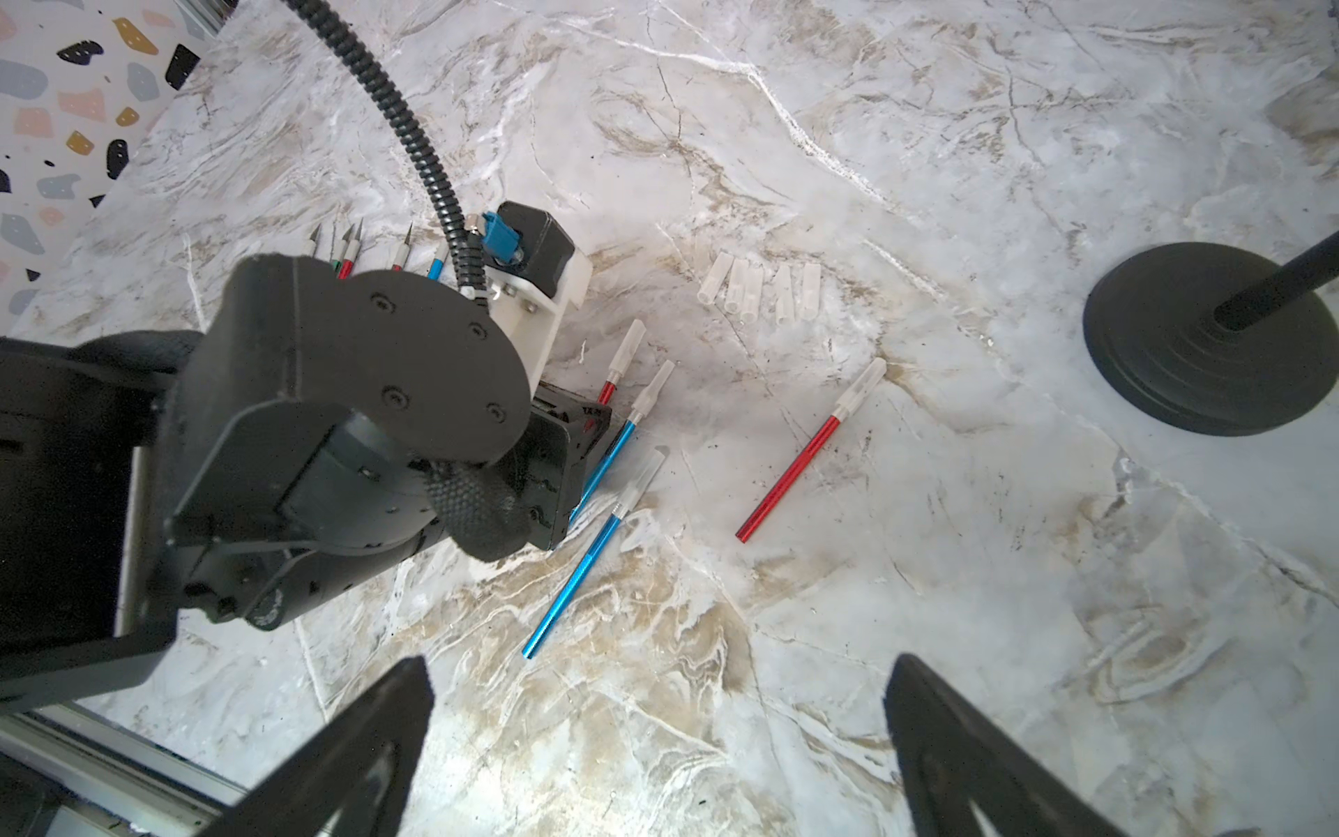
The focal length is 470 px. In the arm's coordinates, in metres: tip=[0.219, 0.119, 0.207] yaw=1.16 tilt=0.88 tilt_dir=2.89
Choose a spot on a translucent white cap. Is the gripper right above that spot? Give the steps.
Translucent white cap: pixel (872, 376)
Where the gripper would land: (724, 650)
Gap right in the image ≈ 0.101 m
Gap up in the image ≈ 0.150 m
Image right, in the arm's axes = (cos(yaw), sin(yaw)) = (cos(1.16), sin(1.16)) = (0.399, 0.917)
Image up, in the arm's axes = (-sin(yaw), cos(yaw)) = (-0.917, 0.399)
Move = gap right · image right + gap up · image up = 0.101 · (0.399, 0.917) + 0.150 · (-0.917, 0.399) = (-0.097, 0.152) m
New position = tip + move = (0.219, 0.119) + (-0.097, 0.152) = (0.122, 0.271) m
Distance to move = √((-0.097)² + 0.152²) = 0.180 m
Lined up (within 0.02 m)? 0.180 ≥ 0.02, so no
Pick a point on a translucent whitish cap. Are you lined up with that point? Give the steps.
Translucent whitish cap: pixel (634, 489)
Where the gripper would land: (724, 650)
Gap right in the image ≈ -0.053 m
Gap up in the image ≈ 0.087 m
Image right, in the arm's axes = (cos(yaw), sin(yaw)) = (cos(1.16), sin(1.16)) = (0.399, 0.917)
Image up, in the arm's axes = (-sin(yaw), cos(yaw)) = (-0.917, 0.399)
Move = gap right · image right + gap up · image up = -0.053 · (0.399, 0.917) + 0.087 · (-0.917, 0.399) = (-0.101, -0.014) m
New position = tip + move = (0.219, 0.119) + (-0.101, -0.014) = (0.118, 0.105) m
Distance to move = √((-0.101)² + (-0.014)²) = 0.102 m
Lined up (within 0.02 m)? 0.102 ≥ 0.02, so no
